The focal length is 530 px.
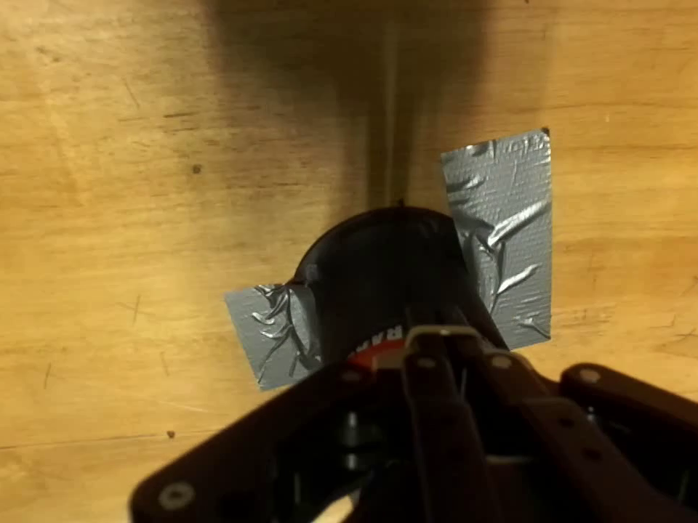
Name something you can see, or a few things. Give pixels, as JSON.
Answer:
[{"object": "rubber band", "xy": [443, 332]}]

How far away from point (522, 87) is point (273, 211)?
118 millimetres

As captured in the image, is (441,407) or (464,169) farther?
(464,169)

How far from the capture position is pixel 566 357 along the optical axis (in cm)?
30.8

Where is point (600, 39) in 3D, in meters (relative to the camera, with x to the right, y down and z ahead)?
(0.099, -0.088, 0.214)

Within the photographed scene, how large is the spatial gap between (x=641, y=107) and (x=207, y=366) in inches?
9.57

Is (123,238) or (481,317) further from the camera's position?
(123,238)

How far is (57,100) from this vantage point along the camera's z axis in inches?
8.17

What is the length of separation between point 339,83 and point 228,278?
4.23 inches

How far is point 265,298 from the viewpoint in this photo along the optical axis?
26.6 cm

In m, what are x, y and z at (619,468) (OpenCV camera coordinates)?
(0.043, 0.033, 0.085)

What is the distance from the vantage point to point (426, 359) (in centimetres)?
12.8

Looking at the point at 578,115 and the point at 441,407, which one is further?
the point at 578,115

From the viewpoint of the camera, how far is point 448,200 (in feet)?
0.811

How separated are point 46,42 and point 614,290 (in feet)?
0.934

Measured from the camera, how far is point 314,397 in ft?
0.365

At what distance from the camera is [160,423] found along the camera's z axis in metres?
0.307

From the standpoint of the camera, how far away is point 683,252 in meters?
0.276
